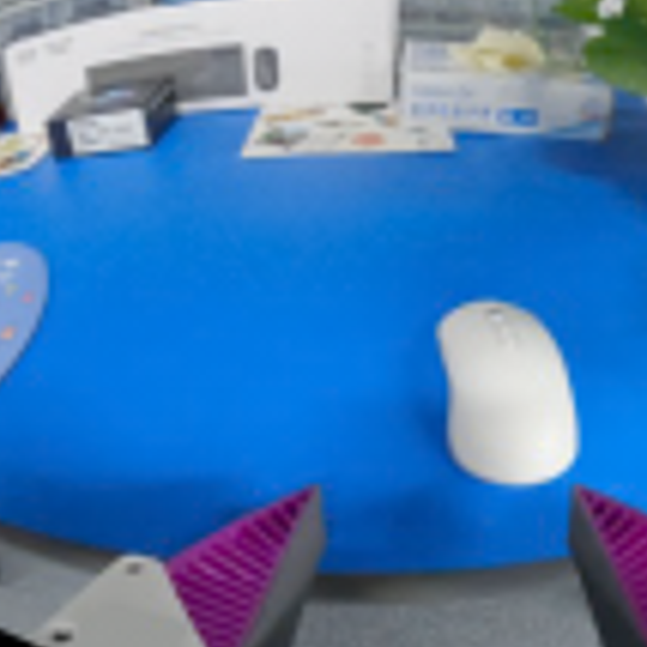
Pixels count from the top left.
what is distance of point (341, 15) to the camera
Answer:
49.9 centimetres
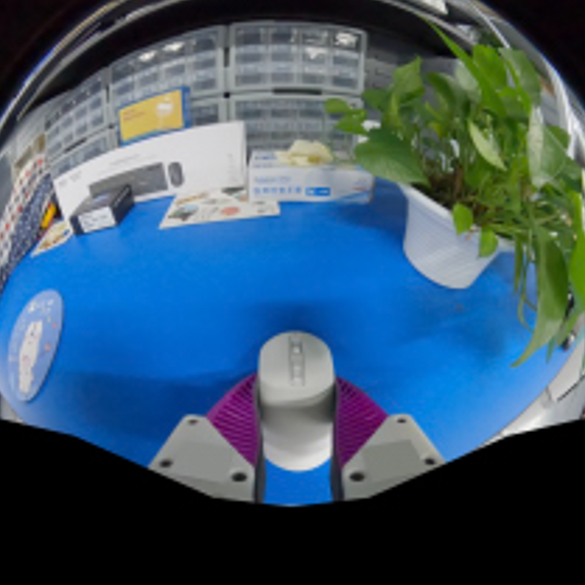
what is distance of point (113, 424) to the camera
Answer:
15.4 centimetres
